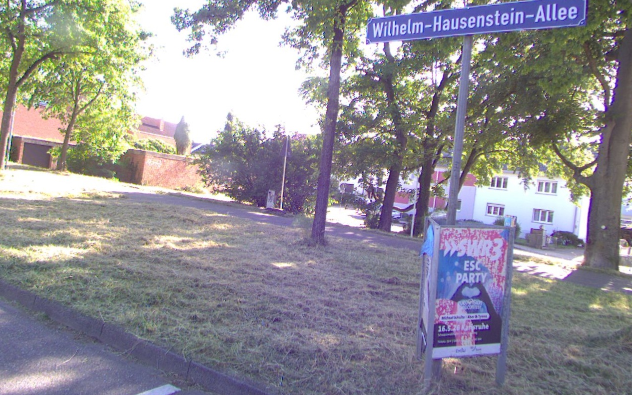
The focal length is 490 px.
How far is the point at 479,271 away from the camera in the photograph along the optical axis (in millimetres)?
3577

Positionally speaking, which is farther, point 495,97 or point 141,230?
point 495,97

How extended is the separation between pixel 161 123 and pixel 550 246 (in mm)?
57947

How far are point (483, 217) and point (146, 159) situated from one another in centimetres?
3521

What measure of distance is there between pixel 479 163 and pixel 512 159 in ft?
11.4

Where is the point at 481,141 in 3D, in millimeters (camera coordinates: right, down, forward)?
(7213, -2375, 22265)

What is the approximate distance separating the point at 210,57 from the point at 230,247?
5.08 meters

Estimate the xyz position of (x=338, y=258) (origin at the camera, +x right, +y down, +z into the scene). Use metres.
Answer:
(0.38, 1.04, 9.02)

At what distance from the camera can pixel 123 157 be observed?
101 ft

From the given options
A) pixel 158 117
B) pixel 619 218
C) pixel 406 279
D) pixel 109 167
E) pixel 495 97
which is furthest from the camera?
pixel 158 117

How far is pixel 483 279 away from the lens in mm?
3596

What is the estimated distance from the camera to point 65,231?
7.82 meters

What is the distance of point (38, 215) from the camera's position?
9.24 metres

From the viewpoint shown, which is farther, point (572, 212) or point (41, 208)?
point (572, 212)

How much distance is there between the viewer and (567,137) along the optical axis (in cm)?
2056

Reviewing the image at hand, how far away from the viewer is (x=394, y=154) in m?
21.6

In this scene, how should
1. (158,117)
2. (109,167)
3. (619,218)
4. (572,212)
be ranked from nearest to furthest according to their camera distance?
1. (619,218)
2. (109,167)
3. (572,212)
4. (158,117)

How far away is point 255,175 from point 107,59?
8.76 metres

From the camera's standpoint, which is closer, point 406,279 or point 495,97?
point 406,279

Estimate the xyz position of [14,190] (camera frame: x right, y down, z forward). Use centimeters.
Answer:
(-879, -19, 1377)

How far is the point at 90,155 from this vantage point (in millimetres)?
29245

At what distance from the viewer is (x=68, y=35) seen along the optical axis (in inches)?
616

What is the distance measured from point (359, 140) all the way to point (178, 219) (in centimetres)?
1650
